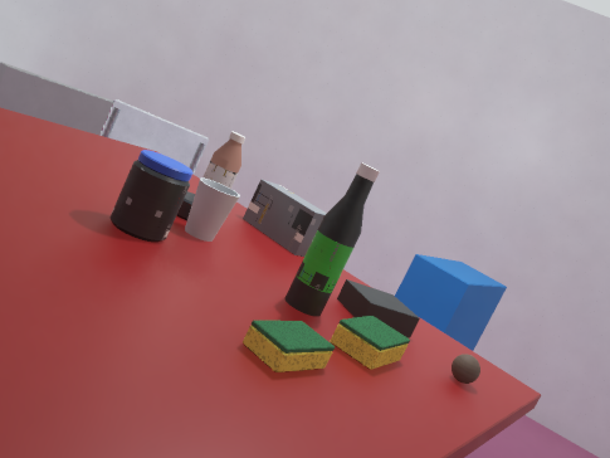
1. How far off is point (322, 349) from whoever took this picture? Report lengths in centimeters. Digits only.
68.7
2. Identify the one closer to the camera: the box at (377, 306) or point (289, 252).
box at (377, 306)
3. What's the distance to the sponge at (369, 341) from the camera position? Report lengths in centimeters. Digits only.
77.8
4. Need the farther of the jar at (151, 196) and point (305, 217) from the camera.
point (305, 217)
